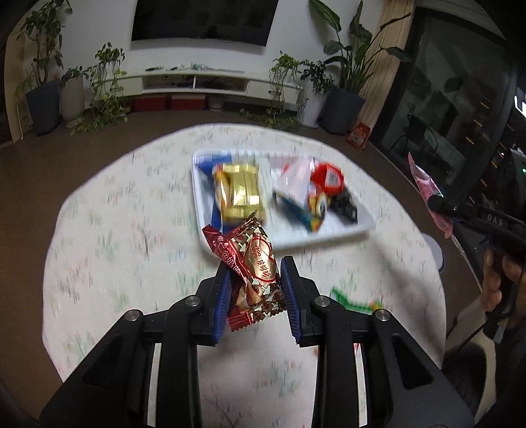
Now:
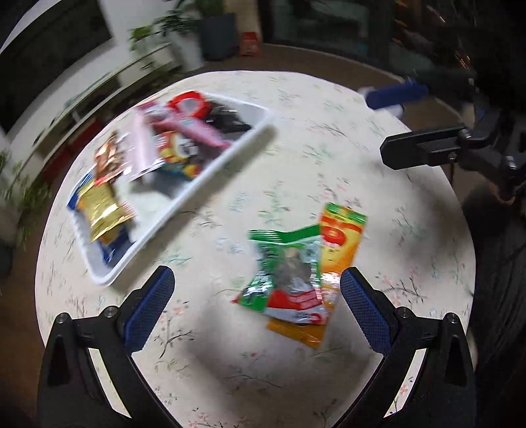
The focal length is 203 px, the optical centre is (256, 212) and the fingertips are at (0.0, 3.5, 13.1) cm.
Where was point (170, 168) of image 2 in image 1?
[304, 213]
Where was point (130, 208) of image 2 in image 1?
[265, 211]
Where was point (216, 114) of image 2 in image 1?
[344, 197]
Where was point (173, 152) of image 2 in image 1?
[315, 207]
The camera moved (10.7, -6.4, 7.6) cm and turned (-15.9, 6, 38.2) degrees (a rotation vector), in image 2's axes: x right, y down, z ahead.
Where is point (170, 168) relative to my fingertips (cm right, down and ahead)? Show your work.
Match in image 1: (304, 213)
Lens distortion: too large to triangulate
Estimated depth ≈ 22.7 cm
Right of the camera ≈ -10.6 cm
Down from the camera ≈ -5.3 cm
Offset = (right, down, depth) - fingertips = (-10.6, -5.3, 22.7) - (0.0, 3.5, 13.1) = (-10.6, -8.8, 9.6) cm
Would closing now pinch that exact spot? no
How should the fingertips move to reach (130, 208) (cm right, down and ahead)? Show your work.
Match in image 1: (265, 211)
Lens distortion: too large to triangulate
Estimated depth ≈ 21.0 cm
Right of the camera ≈ -15.2 cm
Down from the camera ≈ -0.5 cm
Offset = (right, down, depth) - fingertips = (-15.2, -0.5, 21.0) - (0.0, 3.5, 13.1) = (-15.2, -4.0, 7.9) cm
Would closing now pinch that exact spot? no
